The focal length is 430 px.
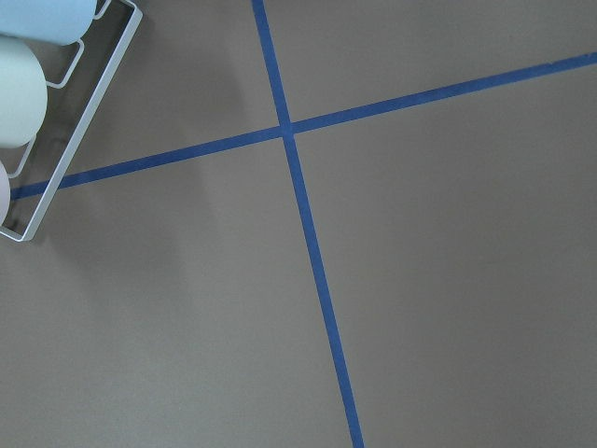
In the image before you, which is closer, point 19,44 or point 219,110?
point 19,44

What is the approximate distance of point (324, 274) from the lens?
1.267 ft

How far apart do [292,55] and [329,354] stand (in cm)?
26.5

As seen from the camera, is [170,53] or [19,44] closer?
[19,44]

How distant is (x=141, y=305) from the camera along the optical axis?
1.281ft

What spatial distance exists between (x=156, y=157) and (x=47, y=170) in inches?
3.86

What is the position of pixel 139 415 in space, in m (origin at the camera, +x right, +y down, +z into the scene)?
(-0.146, 0.173, 0.396)

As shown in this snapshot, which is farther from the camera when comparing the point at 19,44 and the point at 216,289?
the point at 216,289

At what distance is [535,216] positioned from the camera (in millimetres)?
380

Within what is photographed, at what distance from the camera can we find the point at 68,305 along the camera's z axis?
392 millimetres

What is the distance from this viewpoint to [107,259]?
1.276ft

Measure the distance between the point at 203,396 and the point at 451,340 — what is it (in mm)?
228

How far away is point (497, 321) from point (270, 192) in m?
0.232

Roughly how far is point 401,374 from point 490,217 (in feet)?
0.527

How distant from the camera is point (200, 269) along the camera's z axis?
1.273ft

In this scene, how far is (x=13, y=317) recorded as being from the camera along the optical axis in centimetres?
39.3

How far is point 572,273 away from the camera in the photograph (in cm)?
38.2

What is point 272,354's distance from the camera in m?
0.391

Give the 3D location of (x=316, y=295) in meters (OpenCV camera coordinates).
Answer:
(0.016, 0.061, 0.387)

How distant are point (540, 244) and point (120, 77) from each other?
396 mm

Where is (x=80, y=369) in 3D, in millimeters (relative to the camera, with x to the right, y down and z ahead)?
(-199, 130, 395)
